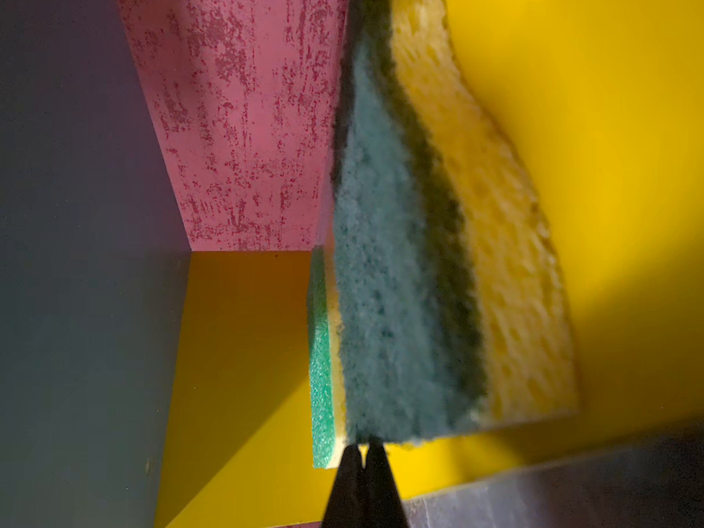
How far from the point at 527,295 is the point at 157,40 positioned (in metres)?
0.408

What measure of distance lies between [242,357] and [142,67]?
0.280m

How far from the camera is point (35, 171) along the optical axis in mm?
131

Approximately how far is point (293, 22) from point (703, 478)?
39.8 cm

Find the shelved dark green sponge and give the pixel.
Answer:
(399, 299)

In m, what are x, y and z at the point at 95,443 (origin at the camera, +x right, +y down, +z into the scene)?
(-0.110, 0.072, 0.171)

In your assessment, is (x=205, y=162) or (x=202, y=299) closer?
(x=202, y=299)

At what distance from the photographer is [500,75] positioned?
0.072m

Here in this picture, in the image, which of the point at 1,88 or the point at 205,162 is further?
the point at 205,162

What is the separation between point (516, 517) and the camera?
0.094 m

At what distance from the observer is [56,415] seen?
14.1cm

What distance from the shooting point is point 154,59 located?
1.209 ft

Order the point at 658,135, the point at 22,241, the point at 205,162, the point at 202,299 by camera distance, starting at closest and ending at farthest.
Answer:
the point at 658,135 < the point at 22,241 < the point at 202,299 < the point at 205,162

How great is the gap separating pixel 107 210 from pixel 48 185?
1.77 inches

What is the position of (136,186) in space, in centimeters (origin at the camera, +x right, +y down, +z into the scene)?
(-12.1, -4.1, 21.9)

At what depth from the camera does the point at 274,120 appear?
44.3cm

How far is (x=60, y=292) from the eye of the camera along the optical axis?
144mm

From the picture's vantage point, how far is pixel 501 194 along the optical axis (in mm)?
67
